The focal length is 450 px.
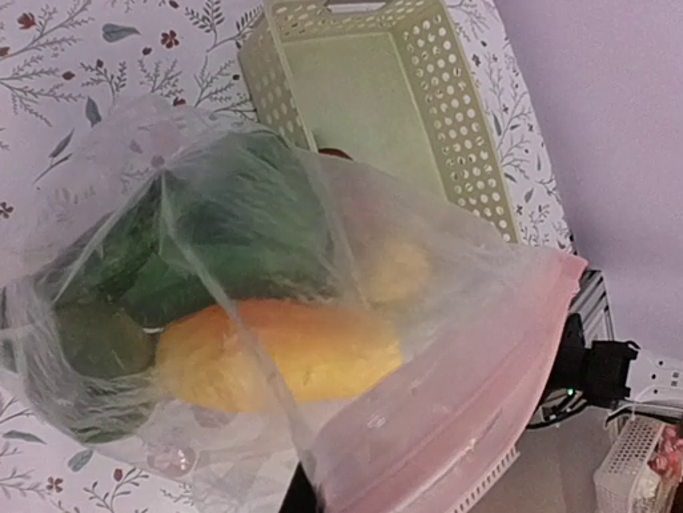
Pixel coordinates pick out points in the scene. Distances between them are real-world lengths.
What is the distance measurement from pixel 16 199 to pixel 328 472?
31.7cm

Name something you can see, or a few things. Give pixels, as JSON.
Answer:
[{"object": "zipper", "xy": [477, 388]}]

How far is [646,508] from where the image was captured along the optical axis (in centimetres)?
67.6

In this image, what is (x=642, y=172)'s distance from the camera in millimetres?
581

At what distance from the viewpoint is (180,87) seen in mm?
344

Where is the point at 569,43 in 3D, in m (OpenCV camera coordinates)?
(0.348, -0.317, 0.576)

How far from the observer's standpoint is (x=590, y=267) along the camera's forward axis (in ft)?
2.42

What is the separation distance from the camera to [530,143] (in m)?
0.61

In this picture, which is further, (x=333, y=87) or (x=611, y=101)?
(x=611, y=101)

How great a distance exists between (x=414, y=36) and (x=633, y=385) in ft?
1.59

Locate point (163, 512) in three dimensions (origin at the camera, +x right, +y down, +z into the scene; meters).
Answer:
(-0.149, 0.219, 0.324)

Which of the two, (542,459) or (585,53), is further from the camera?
(542,459)

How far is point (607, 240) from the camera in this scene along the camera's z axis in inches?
26.88

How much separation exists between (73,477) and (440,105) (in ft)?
1.61

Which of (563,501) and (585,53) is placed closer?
(585,53)

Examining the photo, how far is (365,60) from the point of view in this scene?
0.44 m

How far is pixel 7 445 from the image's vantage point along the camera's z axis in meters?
0.26

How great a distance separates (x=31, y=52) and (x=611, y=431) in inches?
41.57
